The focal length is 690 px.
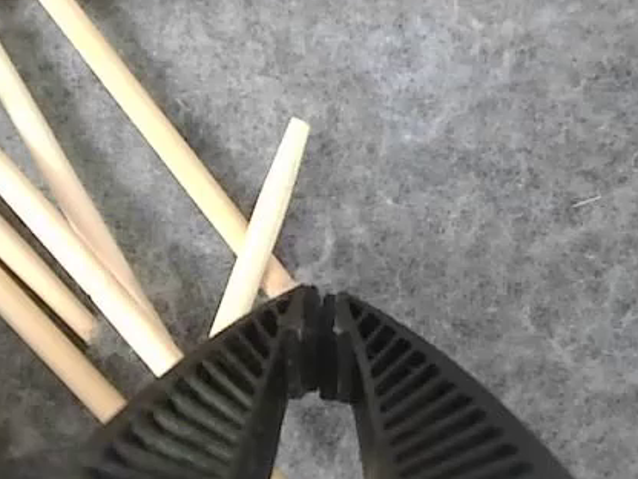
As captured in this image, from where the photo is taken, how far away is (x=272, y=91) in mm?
143

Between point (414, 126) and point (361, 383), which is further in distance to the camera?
point (414, 126)

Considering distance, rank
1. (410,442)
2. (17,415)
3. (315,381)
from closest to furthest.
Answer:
(410,442), (315,381), (17,415)

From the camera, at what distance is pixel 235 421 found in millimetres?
97

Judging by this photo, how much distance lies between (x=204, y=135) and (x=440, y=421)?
0.260 ft

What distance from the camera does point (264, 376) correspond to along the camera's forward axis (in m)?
0.104

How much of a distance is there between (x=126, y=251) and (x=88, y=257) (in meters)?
0.016

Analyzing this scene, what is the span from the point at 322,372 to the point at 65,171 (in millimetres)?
64

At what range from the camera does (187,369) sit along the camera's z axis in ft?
0.345

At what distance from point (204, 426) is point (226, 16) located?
8.8cm

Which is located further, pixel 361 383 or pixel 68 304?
pixel 68 304

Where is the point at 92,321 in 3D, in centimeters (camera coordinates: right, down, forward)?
(-4.5, 1.6, 14.3)

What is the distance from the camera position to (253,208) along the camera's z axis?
14.2 centimetres

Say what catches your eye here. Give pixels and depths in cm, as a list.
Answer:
- chopstick [261, 220]: 13.1 cm

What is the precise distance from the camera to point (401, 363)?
106mm

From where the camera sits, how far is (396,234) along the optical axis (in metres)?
0.138

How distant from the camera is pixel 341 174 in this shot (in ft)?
0.461

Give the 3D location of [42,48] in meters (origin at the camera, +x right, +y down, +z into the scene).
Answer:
(-0.058, -0.041, 0.150)
